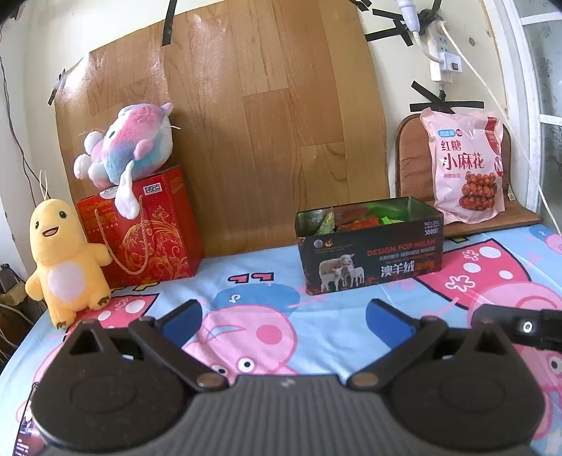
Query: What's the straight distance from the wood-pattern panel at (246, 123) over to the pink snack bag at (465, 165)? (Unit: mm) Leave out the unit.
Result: 422
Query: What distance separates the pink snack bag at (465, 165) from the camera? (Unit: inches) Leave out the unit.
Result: 15.4
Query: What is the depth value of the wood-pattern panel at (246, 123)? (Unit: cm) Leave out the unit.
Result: 45.0
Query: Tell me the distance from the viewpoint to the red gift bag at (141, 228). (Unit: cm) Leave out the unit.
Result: 40.4
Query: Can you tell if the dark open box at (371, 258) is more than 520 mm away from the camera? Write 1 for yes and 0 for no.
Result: 0
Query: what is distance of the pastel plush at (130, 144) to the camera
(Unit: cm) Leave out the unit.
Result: 33.0
